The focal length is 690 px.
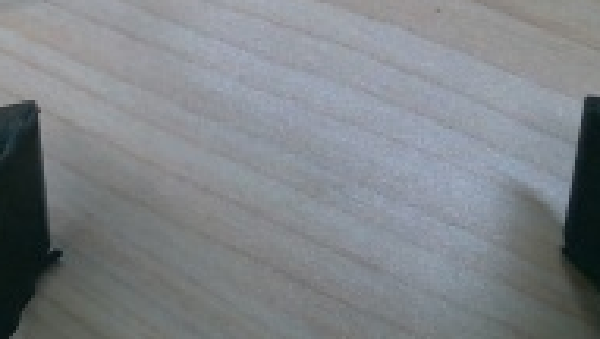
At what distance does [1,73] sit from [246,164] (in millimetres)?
45

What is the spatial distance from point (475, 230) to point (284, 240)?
2.9cm

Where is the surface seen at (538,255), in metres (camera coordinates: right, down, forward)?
(0.035, 0.013, 0.107)

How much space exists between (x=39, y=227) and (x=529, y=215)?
0.07 m

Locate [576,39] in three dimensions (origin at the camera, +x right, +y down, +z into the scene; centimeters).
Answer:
(4.9, -2.3, 12.3)

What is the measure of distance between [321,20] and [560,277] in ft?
0.18

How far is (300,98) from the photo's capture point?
0.12 m

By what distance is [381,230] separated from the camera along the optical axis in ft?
0.35

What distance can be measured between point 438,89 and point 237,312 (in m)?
0.05

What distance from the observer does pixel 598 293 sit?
10.6 centimetres

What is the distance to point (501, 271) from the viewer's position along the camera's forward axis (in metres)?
0.11

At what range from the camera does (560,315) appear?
0.342 feet

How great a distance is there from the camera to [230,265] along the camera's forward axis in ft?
0.34

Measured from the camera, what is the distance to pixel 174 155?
0.11 meters

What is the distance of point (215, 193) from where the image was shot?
0.352 ft

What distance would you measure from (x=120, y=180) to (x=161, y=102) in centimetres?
1.5

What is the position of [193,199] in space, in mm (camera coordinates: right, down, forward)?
(-17, 4, 107)

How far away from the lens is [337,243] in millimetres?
106
